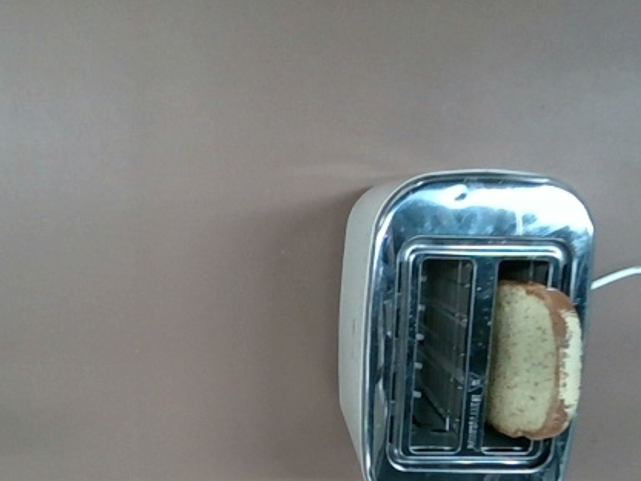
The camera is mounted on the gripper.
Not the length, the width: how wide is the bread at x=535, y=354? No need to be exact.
The real width of the bread at x=535, y=354 is roughly 6 centimeters.
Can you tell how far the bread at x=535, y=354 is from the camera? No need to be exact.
The distance between the lens and the bread at x=535, y=354 is 39 centimeters.
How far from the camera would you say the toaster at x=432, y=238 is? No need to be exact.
The toaster at x=432, y=238 sits 39 centimeters from the camera.
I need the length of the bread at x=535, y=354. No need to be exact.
The physical length of the bread at x=535, y=354 comes to roughly 10 centimeters.
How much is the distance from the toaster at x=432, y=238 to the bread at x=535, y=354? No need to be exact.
The distance of the toaster at x=432, y=238 from the bread at x=535, y=354 is about 10 centimeters.
